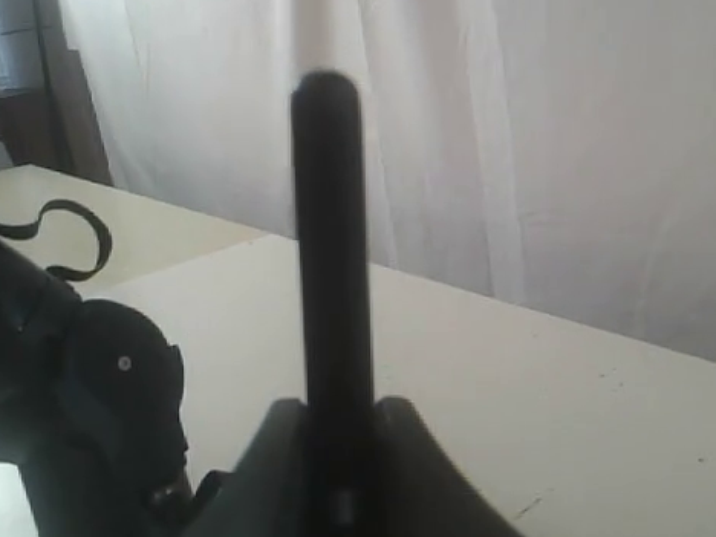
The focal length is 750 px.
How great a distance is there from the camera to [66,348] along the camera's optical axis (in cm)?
31.6

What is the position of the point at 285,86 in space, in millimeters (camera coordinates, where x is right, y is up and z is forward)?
(-119, 297, 1221)

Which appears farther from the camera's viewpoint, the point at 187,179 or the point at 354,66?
the point at 187,179

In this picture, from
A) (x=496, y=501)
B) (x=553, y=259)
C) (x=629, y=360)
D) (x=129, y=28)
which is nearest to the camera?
(x=496, y=501)

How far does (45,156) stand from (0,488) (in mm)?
1907

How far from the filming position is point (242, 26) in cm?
126.6

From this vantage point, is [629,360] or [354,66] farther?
[354,66]

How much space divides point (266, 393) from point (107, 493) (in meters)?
0.41

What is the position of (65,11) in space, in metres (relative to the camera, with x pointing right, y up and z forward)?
(-0.740, 0.649, 1.880)

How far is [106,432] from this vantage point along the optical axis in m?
0.32

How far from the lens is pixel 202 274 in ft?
3.67

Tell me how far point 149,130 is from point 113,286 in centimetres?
67.7

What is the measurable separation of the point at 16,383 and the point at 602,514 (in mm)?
378

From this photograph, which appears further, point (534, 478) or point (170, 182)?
point (170, 182)

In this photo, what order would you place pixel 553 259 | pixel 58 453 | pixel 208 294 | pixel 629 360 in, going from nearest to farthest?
pixel 58 453 < pixel 629 360 < pixel 553 259 < pixel 208 294

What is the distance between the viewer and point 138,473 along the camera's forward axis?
32.5cm

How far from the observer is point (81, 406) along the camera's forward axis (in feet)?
1.04

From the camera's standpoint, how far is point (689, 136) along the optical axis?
73.3 centimetres

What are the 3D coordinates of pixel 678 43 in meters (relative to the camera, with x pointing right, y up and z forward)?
(0.296, 0.208, 0.713)

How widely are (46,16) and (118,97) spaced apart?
42.4 cm

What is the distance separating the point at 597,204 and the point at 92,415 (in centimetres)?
65.6

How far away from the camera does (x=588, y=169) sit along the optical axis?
834mm

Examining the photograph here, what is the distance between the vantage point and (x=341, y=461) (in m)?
0.10
